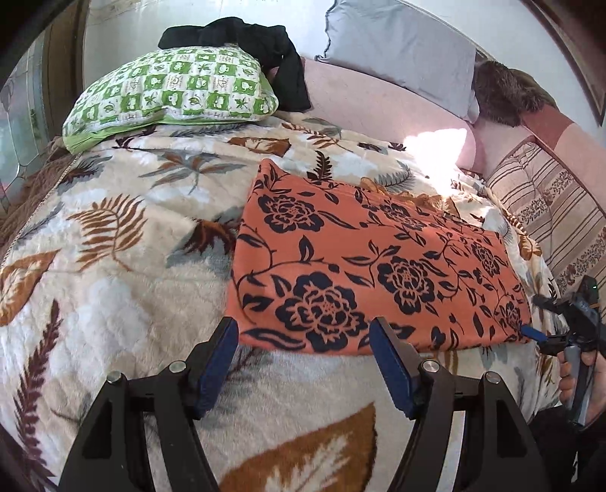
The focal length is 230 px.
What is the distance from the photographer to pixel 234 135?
0.42m

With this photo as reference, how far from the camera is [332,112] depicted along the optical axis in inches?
20.20

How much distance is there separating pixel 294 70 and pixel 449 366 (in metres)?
0.68

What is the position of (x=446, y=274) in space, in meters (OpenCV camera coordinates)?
(0.183, 0.018, 0.253)

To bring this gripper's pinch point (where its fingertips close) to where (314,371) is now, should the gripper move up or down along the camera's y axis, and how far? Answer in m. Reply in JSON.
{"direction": "down", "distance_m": 0.058}

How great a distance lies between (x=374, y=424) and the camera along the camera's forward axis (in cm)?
15.4

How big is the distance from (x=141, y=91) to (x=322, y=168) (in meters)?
0.41

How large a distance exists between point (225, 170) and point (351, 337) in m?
0.31

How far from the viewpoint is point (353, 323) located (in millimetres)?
190

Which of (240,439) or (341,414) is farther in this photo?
(341,414)

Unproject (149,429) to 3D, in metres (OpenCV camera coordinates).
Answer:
(-0.115, 0.128, 0.110)

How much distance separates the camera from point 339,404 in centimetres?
16.3

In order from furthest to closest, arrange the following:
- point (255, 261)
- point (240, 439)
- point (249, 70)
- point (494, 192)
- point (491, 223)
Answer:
point (494, 192), point (491, 223), point (249, 70), point (255, 261), point (240, 439)

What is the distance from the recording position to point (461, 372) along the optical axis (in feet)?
0.64

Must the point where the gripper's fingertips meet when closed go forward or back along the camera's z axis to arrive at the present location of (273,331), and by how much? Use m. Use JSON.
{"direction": "forward", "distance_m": 0.042}

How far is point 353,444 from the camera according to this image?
14.1 cm

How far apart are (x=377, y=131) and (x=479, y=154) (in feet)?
1.45

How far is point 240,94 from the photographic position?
36.1 centimetres

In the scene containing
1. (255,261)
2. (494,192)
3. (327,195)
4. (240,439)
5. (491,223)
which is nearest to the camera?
(240,439)

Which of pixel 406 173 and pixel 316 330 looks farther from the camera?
pixel 406 173

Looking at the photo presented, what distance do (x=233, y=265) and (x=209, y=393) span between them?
13.5cm

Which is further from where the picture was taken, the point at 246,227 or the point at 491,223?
the point at 491,223

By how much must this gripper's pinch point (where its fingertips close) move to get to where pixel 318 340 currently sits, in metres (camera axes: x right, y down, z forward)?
(0.013, 0.029, 0.046)

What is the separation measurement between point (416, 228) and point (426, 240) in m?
0.03

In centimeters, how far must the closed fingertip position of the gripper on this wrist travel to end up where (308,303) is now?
6.4

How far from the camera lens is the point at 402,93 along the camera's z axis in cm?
52.7

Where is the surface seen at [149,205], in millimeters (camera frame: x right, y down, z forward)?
(-196, -71, 247)
